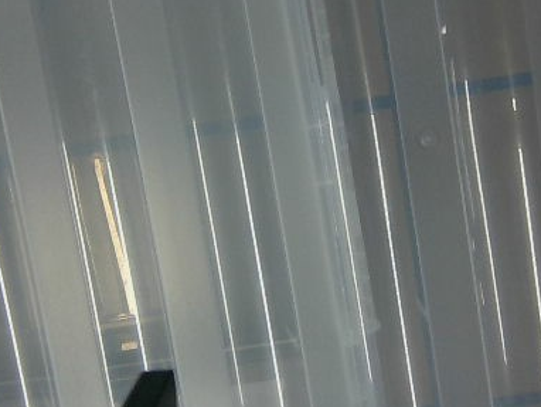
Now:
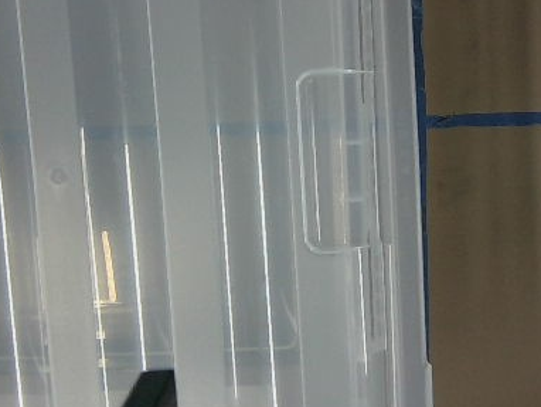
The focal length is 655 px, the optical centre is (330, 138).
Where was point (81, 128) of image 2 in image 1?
[62, 145]
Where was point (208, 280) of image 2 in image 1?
[203, 282]
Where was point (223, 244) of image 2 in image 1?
[213, 245]
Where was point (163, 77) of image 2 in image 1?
[135, 85]
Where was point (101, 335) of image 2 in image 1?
[102, 348]
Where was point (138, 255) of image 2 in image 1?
[131, 266]
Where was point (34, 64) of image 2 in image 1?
[7, 87]
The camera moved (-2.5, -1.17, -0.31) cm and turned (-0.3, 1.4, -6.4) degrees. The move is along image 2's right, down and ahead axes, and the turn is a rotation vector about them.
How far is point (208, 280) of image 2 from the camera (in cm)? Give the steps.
Match in image 1: (203, 282)
Lens distortion: small
Without the rotation = (203, 282) rotated by (0.3, -1.4, 6.4) degrees = (171, 263)
Shift in x = 171 - 208 = -37 px
Pixels from centre = 171 - 330 = -159 px
Depth = (focal length * move right - pixels from centre * move ahead) / shift = (655 * (-2.5) - (-159) * (-0.31)) / (-37) = (-1637.5 - 49.29) / (-37) = -1686.79 / (-37) = 45.6 cm
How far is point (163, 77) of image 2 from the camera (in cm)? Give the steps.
Match in image 1: (135, 85)
Lens distortion: small
Without the rotation = (135, 85) rotated by (0.3, -1.4, 6.4) degrees = (125, 59)
Shift in x = 125 - 163 = -38 px
Pixels from centre = 125 - 330 = -205 px
Depth = (focal length * move right - pixels from centre * move ahead) / shift = (655 * (-2.5) - (-205) * (-0.31)) / (-38) = (-1637.5 - 63.55) / (-38) = -1701.05 / (-38) = 44.8 cm
